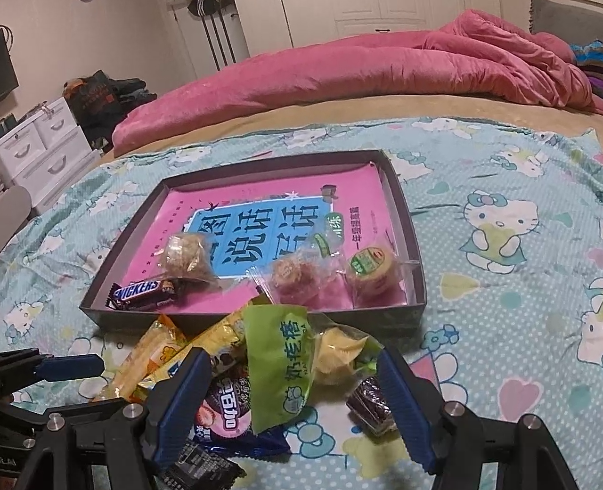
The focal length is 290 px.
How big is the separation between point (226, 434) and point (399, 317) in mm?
133

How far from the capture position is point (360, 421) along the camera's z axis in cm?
15.2

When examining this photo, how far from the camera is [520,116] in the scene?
0.483 metres

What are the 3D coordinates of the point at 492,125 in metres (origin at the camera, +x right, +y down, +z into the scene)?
(0.352, -0.233, 0.420)

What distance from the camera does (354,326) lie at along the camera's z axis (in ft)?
0.608

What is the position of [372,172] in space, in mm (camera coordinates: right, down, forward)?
(85, -88, 333)

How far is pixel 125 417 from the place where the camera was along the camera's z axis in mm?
63

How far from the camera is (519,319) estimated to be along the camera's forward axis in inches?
6.62

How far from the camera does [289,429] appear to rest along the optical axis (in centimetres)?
15.7

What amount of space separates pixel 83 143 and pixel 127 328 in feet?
5.324

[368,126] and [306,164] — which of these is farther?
[368,126]

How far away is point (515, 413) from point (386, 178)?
10.43 inches

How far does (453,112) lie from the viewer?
482 mm

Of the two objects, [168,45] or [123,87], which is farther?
[168,45]

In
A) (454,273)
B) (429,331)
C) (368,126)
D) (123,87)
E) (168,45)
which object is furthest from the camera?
(168,45)

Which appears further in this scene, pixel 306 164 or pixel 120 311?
pixel 306 164

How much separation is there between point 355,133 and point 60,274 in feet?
1.715

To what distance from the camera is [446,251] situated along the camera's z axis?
9.42 inches

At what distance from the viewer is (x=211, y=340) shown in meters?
0.163

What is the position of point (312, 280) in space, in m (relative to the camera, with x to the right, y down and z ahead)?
(0.008, 0.025, 0.208)

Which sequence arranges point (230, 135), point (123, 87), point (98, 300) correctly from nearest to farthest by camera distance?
point (98, 300), point (230, 135), point (123, 87)

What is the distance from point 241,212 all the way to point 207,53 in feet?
11.085

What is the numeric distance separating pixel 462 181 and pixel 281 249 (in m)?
0.226
